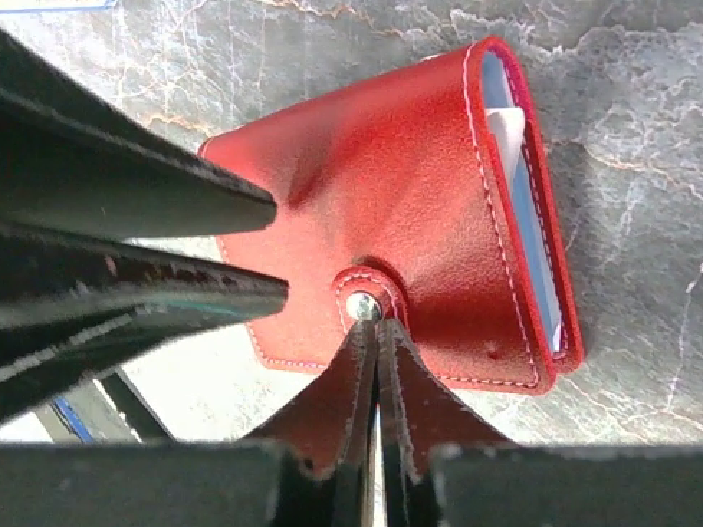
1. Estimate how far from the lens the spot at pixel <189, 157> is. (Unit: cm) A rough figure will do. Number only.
14
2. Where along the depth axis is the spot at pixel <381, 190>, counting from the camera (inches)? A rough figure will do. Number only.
6
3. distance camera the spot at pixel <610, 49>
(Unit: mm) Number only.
115
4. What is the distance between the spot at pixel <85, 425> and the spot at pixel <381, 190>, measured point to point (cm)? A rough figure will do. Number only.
34
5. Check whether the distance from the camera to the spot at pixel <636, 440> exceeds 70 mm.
Yep
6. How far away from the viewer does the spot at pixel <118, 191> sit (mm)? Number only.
135
